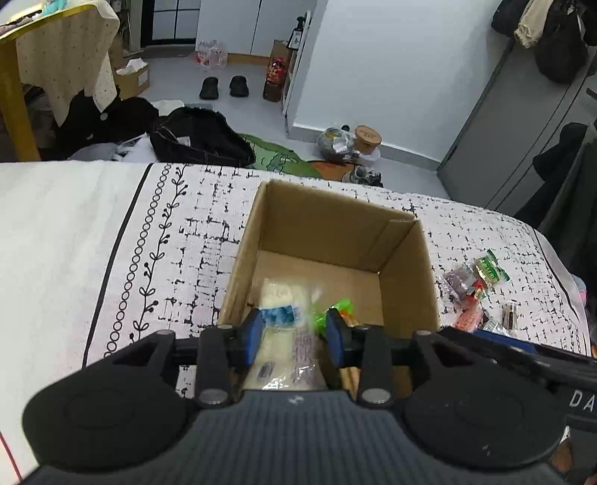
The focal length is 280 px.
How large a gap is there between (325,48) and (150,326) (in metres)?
1.217

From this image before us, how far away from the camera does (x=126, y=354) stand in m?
0.074

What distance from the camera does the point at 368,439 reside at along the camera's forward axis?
0.148 feet

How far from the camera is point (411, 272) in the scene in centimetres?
24.4

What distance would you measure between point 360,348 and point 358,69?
1.295 meters

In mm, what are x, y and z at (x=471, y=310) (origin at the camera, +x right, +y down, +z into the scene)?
(232, 81, 305)

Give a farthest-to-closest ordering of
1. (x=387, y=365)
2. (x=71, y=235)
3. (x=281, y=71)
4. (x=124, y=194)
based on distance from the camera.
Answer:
(x=281, y=71) → (x=124, y=194) → (x=71, y=235) → (x=387, y=365)

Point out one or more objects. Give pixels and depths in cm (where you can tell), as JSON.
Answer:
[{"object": "pale cake pack", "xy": [278, 299]}, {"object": "patterned worktop", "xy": [186, 239], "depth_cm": 30.0}, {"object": "box", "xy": [328, 224], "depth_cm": 27.3}]

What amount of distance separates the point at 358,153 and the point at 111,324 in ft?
4.061

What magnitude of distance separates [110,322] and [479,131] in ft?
5.378

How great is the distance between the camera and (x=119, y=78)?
3.754 ft

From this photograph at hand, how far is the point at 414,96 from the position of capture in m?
1.137

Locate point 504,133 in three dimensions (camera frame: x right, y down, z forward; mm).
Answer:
(1016, -559, 975)

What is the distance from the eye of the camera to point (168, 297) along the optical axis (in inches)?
9.96

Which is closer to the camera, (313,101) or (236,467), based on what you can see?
(236,467)

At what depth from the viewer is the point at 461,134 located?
1.281 metres

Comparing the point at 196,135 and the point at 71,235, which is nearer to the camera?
the point at 71,235

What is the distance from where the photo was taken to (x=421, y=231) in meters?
0.242
